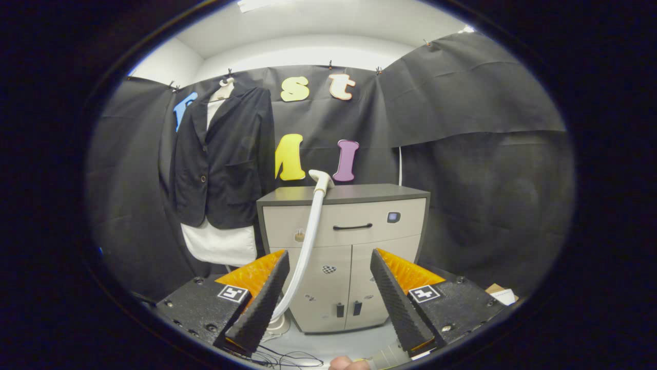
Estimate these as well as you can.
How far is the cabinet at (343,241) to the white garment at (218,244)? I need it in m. 0.424 m.
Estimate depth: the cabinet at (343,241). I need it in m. 0.471 m.
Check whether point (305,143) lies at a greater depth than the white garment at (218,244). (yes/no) Yes.
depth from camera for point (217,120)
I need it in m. 0.435 m.
